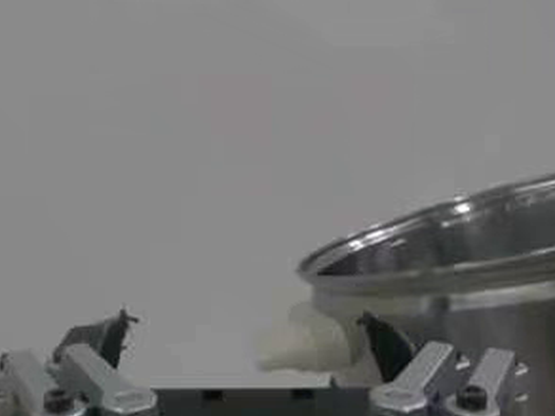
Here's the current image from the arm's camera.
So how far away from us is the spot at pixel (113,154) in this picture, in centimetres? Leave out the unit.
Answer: 59.3
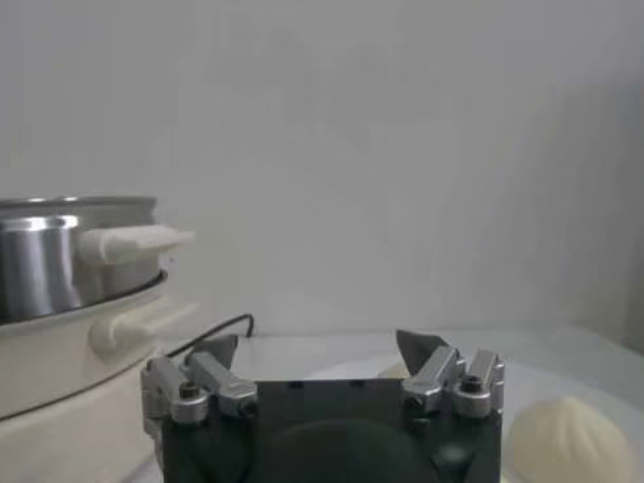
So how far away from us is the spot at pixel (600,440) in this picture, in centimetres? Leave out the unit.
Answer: 30.1
